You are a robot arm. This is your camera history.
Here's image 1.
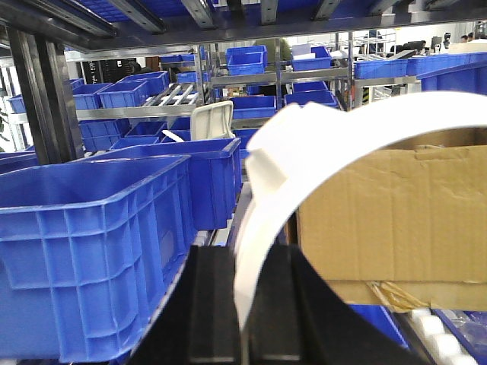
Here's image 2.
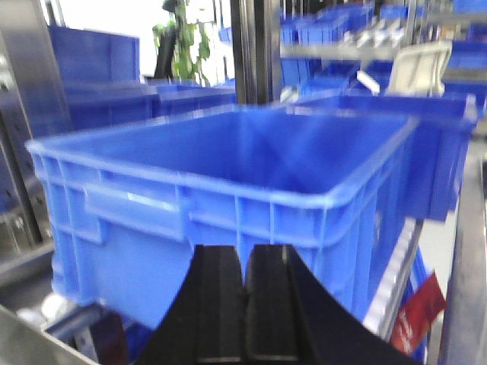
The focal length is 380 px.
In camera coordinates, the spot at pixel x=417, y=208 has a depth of 64.6 centimeters.
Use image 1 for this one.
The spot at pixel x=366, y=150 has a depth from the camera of 8.9 centimeters.
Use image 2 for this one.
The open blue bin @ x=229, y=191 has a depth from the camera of 26.5 centimeters.
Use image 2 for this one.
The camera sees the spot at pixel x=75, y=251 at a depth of 39.4 centimeters.
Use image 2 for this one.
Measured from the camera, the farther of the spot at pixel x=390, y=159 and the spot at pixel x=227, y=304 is the spot at pixel x=390, y=159.
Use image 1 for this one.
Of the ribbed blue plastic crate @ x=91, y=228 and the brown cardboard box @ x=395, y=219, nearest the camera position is the ribbed blue plastic crate.
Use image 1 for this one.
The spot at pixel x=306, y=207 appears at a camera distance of 45.4 centimeters.
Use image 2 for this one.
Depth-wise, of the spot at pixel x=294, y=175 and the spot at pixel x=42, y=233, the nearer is the spot at pixel x=42, y=233.
